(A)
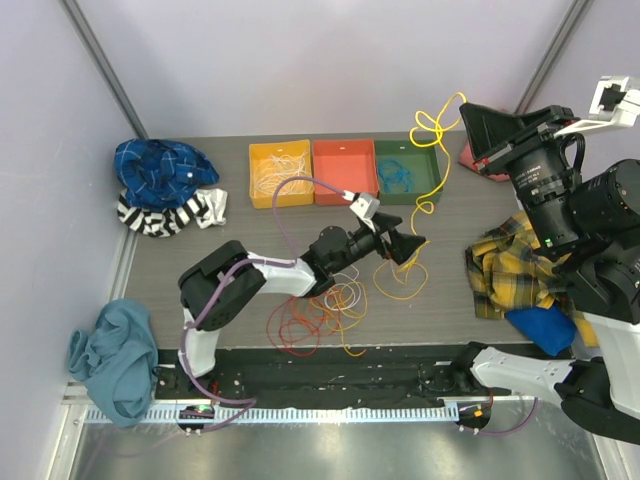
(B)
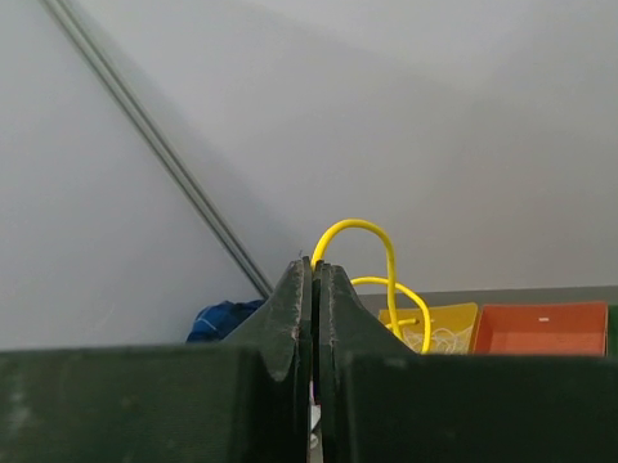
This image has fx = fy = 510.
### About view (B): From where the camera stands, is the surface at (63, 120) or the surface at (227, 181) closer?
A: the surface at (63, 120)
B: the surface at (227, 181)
A

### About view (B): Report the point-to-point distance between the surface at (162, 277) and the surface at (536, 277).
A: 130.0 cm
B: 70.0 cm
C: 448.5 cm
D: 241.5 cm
B

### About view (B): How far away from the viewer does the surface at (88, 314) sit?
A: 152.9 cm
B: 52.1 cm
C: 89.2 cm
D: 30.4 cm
C

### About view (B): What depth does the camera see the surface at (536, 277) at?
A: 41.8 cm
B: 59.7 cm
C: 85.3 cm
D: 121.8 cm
C

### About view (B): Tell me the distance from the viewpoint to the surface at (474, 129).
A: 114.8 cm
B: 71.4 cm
B

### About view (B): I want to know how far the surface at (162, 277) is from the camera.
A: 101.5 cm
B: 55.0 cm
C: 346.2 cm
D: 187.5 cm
A

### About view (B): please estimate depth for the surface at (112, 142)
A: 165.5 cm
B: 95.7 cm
B

